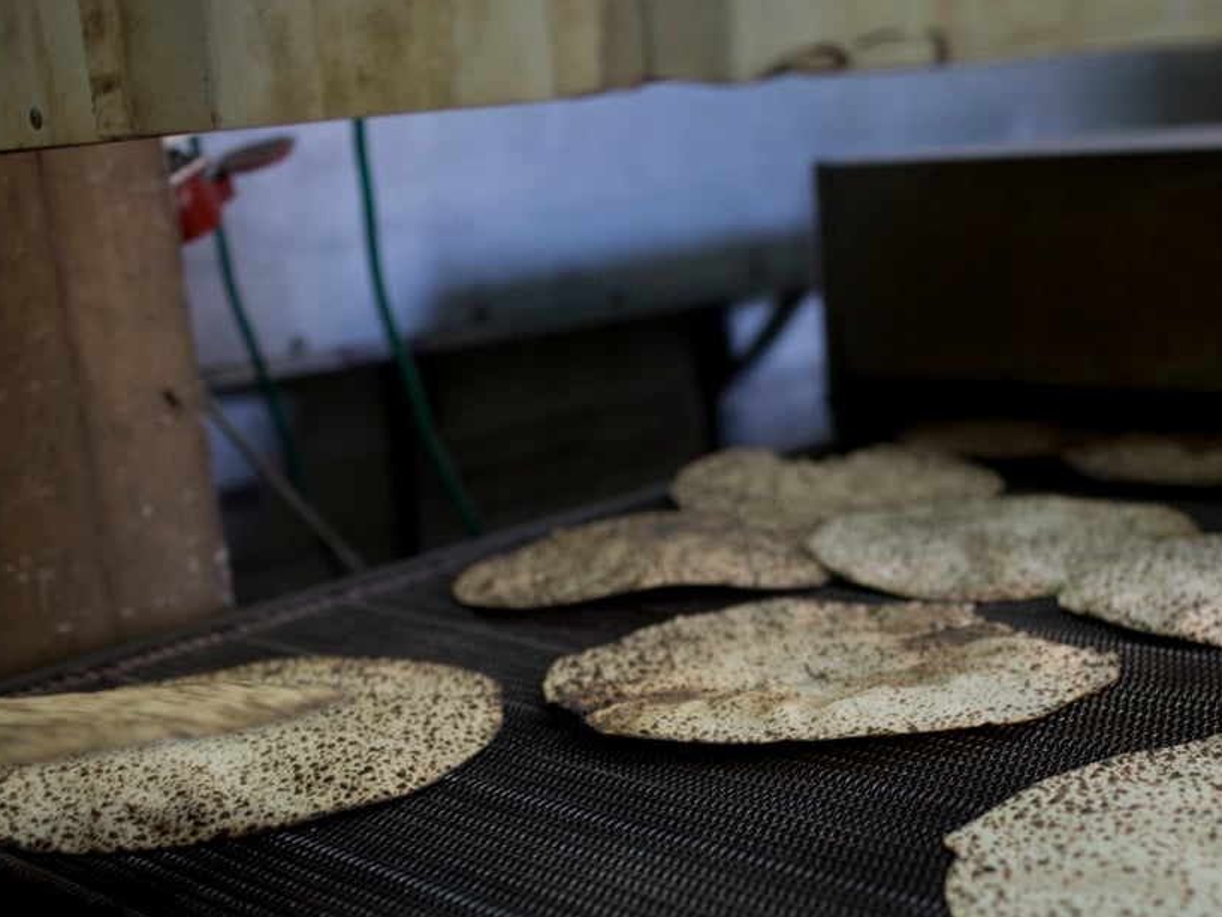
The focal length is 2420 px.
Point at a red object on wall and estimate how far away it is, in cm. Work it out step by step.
Pixel: (217, 183)
Edges: (178, 213), (290, 138)
Size in pixels = sqrt((290 - 178)**2 + (213 - 138)**2) = 135 px
Actual size ~ 8.5 cm
Depth = focal length * actual size / size in pixels = 2420 * 8.5 / 135 = 152.4 cm
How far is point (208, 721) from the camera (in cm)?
117.2
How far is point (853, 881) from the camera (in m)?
1.073
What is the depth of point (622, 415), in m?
2.235
